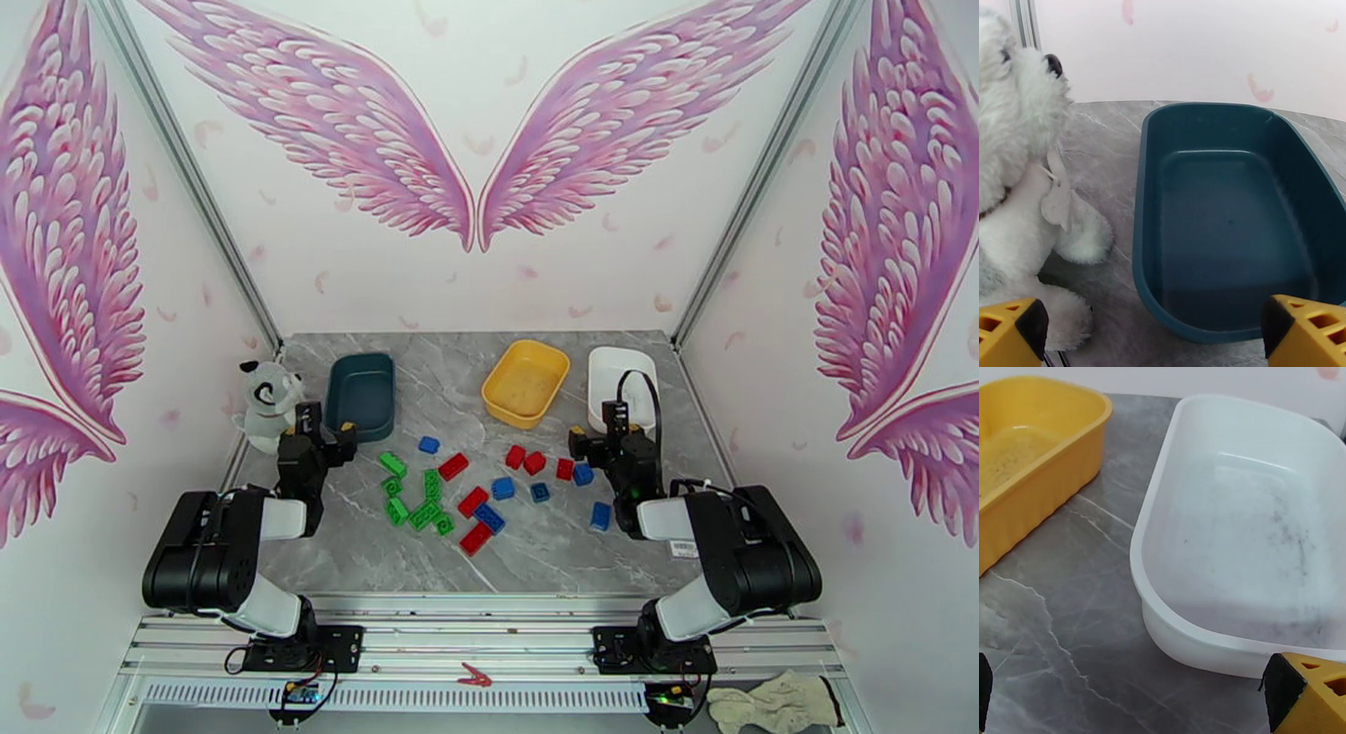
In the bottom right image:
Measured against the claw, the yellow tray at column 1001, row 533 lies left.
Measured at the fingertips, my distance to the white tray at column 1194, row 642 is 5 cm.
Along the camera's viewing axis, the yellow tray at column 1001, row 533 is 21 cm out.
